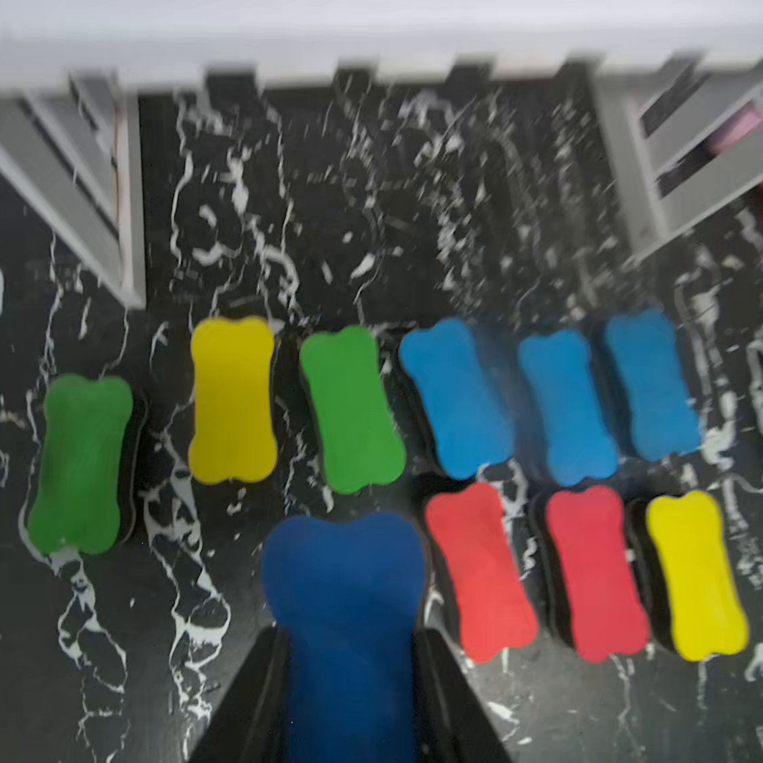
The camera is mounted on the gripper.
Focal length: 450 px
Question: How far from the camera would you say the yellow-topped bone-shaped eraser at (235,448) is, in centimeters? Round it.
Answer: 21cm

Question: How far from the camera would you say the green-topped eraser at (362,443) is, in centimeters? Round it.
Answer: 21cm

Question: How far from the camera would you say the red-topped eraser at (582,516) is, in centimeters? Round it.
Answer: 22cm

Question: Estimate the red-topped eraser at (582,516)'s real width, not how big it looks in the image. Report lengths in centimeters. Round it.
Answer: 3cm

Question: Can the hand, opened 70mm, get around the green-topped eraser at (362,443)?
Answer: Yep

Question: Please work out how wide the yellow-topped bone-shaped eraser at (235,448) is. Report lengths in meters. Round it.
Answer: 0.03m

